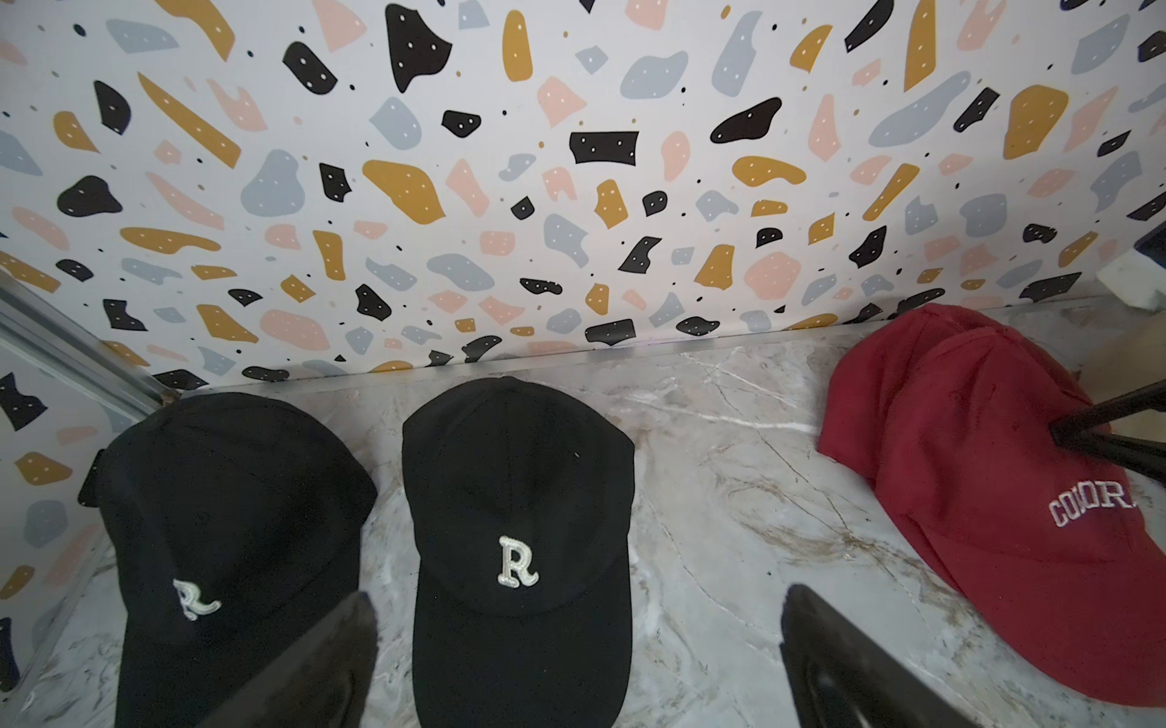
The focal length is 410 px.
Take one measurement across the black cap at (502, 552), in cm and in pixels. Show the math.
Real size ≈ 16.0 cm
Endpoints: (419, 552), (627, 552)
Size in the image = 627 - 419 = 208 px
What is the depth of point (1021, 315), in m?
0.438
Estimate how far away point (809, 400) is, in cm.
39.8
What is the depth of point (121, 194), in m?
0.304
